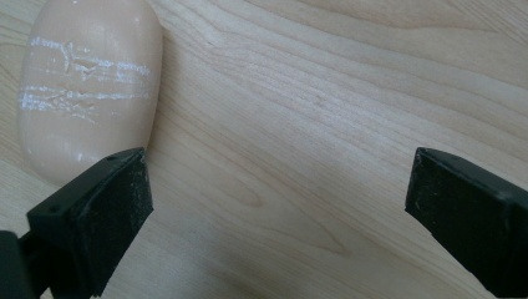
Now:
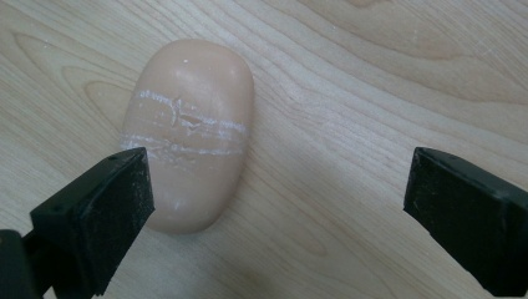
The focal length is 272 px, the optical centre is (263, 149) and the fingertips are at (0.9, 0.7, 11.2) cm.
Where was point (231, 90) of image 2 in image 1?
[127, 29]
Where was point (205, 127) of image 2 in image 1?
[101, 70]
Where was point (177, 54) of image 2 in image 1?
out of view
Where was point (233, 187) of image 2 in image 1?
[145, 136]
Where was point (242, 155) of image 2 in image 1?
[149, 99]
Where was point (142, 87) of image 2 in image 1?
[33, 36]
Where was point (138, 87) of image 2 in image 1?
[30, 37]
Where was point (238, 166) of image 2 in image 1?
[146, 111]
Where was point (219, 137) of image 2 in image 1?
[118, 80]
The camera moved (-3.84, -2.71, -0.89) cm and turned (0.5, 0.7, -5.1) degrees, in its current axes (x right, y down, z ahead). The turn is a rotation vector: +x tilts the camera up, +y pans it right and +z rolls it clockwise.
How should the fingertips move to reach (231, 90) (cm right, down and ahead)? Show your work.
Match in image 1: (127, 29)
Lens distortion: small
Corrected for the turn = (127, 29) rotated by (-0.5, -0.7, 5.1) degrees = (135, 19)
Shift in x = 135 - 231 = -96 px
Pixels from centre = 135 - 263 = -128 px
Depth = (focal length * move right - pixels from centre * move ahead) / shift = (272 * (-3.84) - (-128) * (-0.89)) / (-96) = (-1044.48 - 113.92) / (-96) = -1158.4 / (-96) = 12.1 cm
Right of the camera = (x - centre x) * depth / focal length = (231 - 263) * 12.1 / 272 = -1.4 cm
Down from the camera = (y - centre y) * depth / focal length = (90 - 149) * 12.1 / 272 = -2.6 cm
Offset = (right, down, depth) - fingertips = (-1.4, -2.6, 12.1) - (0.9, 0.7, 11.2) = (-2.3, -3.3, 0.9) cm
Is that point where the fingertips would close? no
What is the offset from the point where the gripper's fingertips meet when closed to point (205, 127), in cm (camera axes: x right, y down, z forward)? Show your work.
Match in image 1: (101, 70)
Lens distortion: small
Corrected for the turn = (101, 70) rotated by (-0.5, -0.7, 5.1) degrees = (105, 58)
Shift in x = 105 - 205 = -100 px
Pixels from centre = 105 - 263 = -158 px
Depth = (focal length * move right - pixels from centre * move ahead) / shift = (272 * (-3.84) - (-158) * (-0.89)) / (-100) = (-1044.48 - 140.62) / (-100) = -1185.1 / (-100) = 11.9 cm
Right of the camera = (x - centre x) * depth / focal length = (205 - 263) * 11.9 / 272 = -2.5 cm
Down from the camera = (y - centre y) * depth / focal length = (127 - 149) * 11.9 / 272 = -1.0 cm
Offset = (right, down, depth) - fingertips = (-2.5, -1.0, 11.9) - (0.9, 0.7, 11.2) = (-3.4, -1.7, 0.7) cm
Is that point where the fingertips would close? maybe
